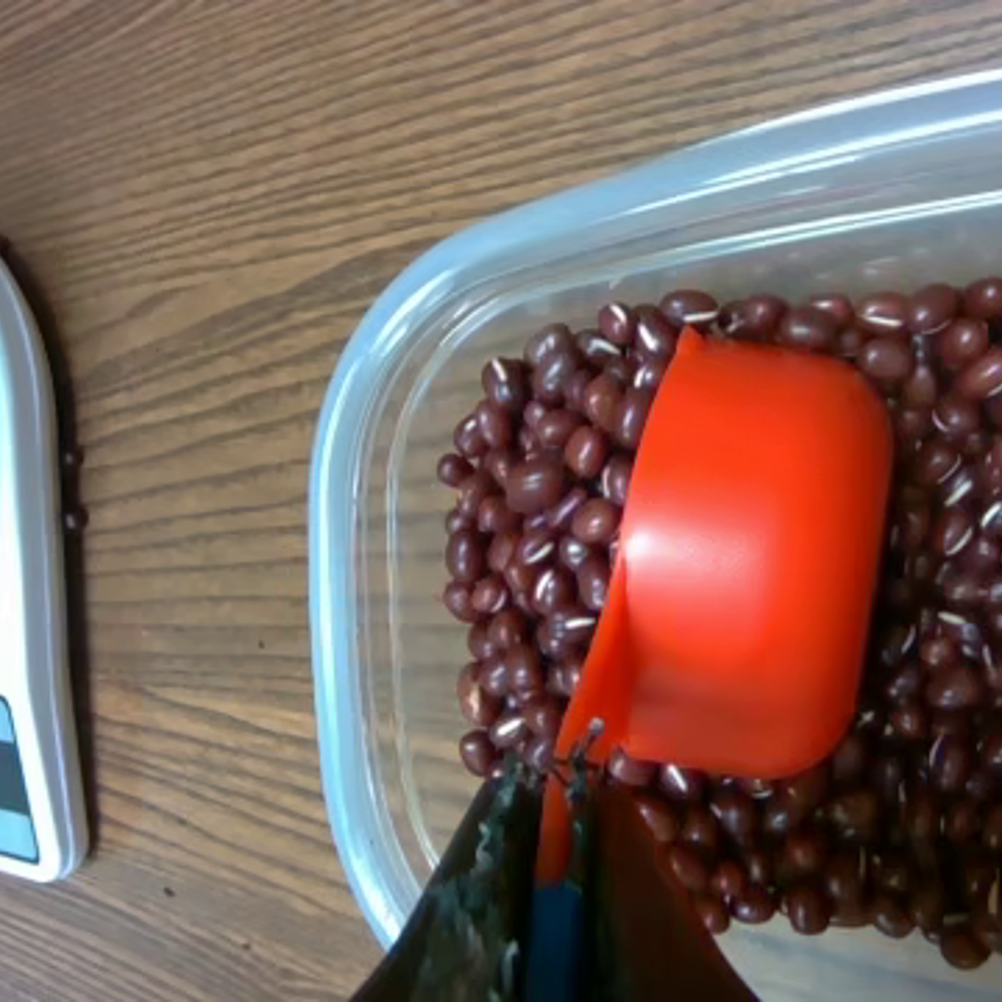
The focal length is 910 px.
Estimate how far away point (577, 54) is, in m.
0.194
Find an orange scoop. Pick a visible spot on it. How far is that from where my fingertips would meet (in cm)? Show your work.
Where the fingertips would meet: pixel (577, 828), depth ≈ 9.5 cm
Orange scoop: pixel (727, 655), depth ≈ 11.5 cm
Ahead = object depth − fingertip depth = 11.5 − 9.5 = 2.0 cm
Right of the fingertips ≈ 1.9 cm
Down from the fingertips ≈ -1.5 cm
Straight-line distance = √(ahead² + right² + down²) = √(2.0² + 1.9² + (-1.5)²) = 3.1 cm
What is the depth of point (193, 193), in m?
0.259
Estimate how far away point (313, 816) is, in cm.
24.0
